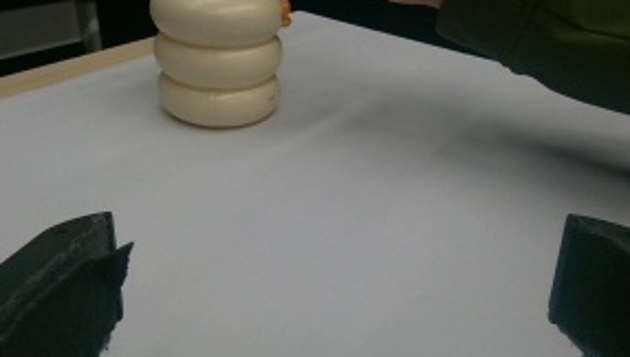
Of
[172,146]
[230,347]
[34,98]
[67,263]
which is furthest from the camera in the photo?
[34,98]

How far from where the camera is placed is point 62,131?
357mm

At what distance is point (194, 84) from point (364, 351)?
0.237m

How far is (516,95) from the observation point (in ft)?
1.691

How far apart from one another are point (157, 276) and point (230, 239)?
1.90 inches

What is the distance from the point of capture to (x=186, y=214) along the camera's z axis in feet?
0.956

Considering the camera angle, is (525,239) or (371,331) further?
(525,239)

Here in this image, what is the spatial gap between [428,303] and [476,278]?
3.8cm

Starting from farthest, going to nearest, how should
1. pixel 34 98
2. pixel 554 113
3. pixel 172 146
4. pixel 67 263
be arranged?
pixel 554 113, pixel 34 98, pixel 172 146, pixel 67 263

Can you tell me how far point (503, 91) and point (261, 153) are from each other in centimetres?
29.6

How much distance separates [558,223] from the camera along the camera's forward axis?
32.8 centimetres

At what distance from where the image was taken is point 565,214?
339mm

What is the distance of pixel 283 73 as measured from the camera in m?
0.497

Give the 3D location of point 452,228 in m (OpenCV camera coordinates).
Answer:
(0.088, 0.032, 0.311)

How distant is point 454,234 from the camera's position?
0.305 metres

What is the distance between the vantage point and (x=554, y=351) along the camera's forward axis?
0.235 metres

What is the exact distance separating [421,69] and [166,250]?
38.5cm

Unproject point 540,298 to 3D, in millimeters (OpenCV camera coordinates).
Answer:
(124, 66, 265)

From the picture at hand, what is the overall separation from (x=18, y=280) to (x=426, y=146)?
1.189 feet

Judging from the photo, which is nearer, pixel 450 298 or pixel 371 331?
pixel 371 331

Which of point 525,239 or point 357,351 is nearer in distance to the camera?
point 357,351

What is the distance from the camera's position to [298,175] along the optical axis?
34.2cm

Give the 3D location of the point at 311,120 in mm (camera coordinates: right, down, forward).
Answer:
(-3, -50, 416)
